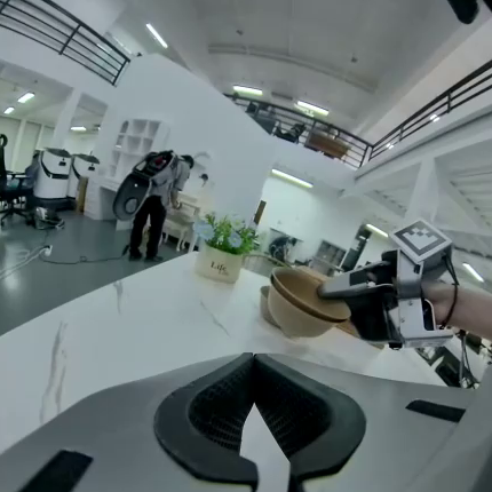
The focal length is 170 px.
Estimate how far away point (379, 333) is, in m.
0.201
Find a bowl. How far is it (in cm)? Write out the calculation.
Pixel: (294, 322)
Edges: (268, 304), (320, 334)
Span in the image = √((320 − 268)² + (334 − 304)²) = 60 px
True span ≈ 8.3 cm
Distance from the camera = focal length × true span / span in the image = 170 × 8.3 / 60 = 23.5 cm
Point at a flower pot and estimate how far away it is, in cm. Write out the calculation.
Pixel: (215, 264)
Edges: (197, 257), (239, 271)
Span in the image = √((239 − 197)² + (271 − 257)²) = 44 px
True span ≈ 11.6 cm
Distance from the camera = focal length × true span / span in the image = 170 × 11.6 / 44 = 44.8 cm
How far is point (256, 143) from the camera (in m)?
2.304
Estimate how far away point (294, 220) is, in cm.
453.6
